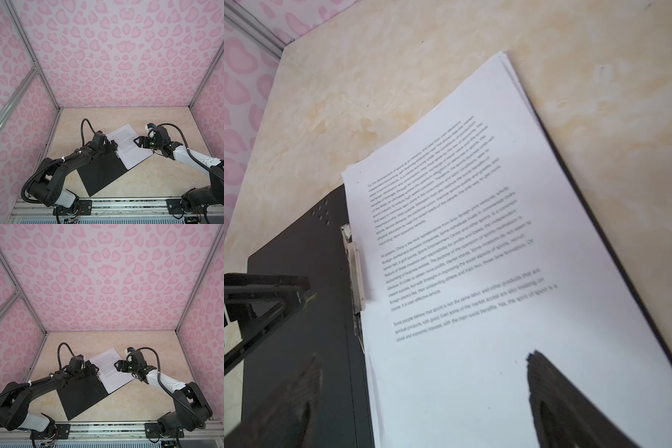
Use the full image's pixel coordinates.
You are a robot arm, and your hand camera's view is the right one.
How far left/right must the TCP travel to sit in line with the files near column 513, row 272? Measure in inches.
From here, 2.8in right.
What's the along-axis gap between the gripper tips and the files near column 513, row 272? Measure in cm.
Roughly 9.3cm ahead of the tips.
